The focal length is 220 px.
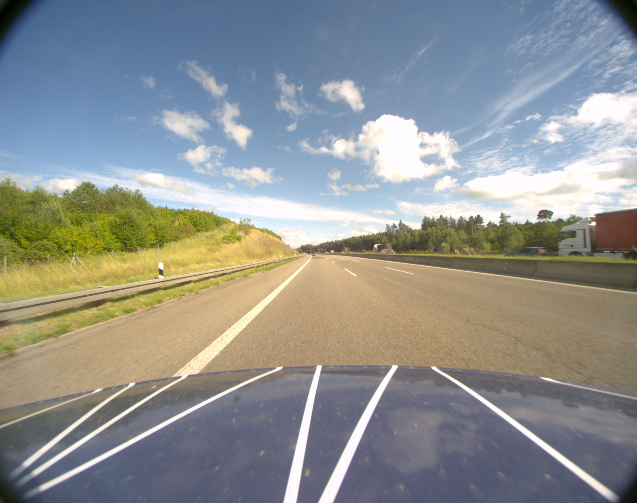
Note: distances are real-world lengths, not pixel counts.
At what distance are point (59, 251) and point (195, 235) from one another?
27.9m

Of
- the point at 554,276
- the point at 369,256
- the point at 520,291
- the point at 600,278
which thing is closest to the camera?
the point at 520,291

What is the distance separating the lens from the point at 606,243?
17.2 m

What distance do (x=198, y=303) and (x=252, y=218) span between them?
3783cm

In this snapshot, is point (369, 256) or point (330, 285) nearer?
point (330, 285)

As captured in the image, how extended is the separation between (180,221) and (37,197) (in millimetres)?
18764

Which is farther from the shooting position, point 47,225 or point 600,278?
point 47,225

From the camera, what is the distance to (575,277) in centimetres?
928

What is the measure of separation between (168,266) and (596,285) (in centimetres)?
2028

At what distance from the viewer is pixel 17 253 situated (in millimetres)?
16301

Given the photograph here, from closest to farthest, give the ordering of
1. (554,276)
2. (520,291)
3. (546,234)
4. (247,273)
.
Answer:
(520,291)
(554,276)
(247,273)
(546,234)

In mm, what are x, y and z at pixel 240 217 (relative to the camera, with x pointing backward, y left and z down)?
(-67137, 23663, -10830)

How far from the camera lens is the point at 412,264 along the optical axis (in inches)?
878

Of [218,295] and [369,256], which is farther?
[369,256]

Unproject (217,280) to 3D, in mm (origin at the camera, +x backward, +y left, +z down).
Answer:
(-12683, 5823, 1486)

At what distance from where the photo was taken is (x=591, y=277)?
8.79 m

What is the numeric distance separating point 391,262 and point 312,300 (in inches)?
857

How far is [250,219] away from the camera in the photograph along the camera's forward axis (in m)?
43.5

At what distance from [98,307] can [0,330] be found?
212 cm

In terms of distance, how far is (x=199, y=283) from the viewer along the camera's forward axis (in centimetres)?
1120

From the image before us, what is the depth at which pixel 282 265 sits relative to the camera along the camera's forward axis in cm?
2750

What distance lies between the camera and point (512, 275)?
12168 millimetres

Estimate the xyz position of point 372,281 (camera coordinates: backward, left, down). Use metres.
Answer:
(-11.51, -2.70, 1.43)
